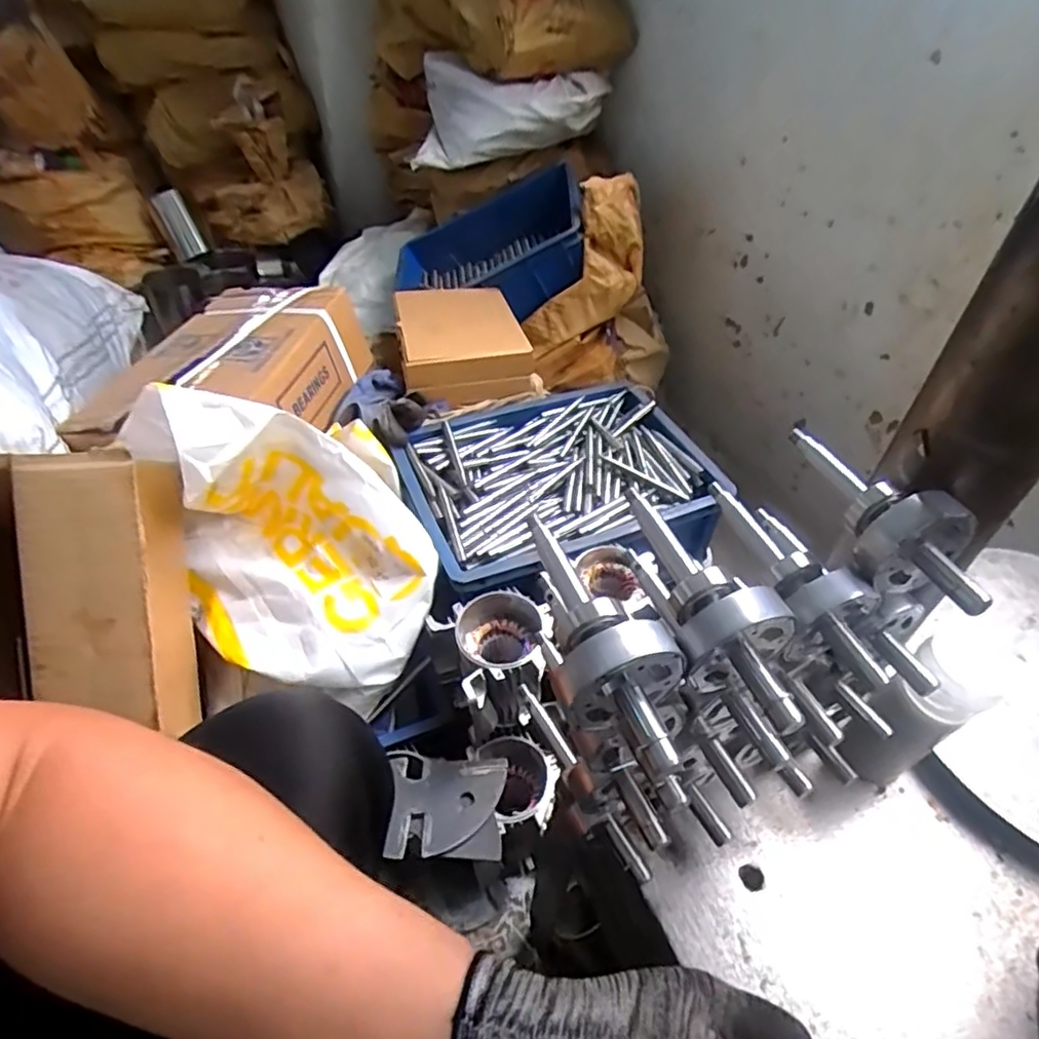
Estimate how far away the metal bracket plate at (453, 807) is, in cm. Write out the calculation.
Edges: (384, 842), (502, 843)
Physical span ~ 12.5 cm
Apparent span = sqrt((502 - 384)**2 + (843 - 842)**2) = 118 px
Focal length ~ 640 px
Depth = focal length * physical span / apparent span = 640 * 12.5 / 118 = 67.8 cm
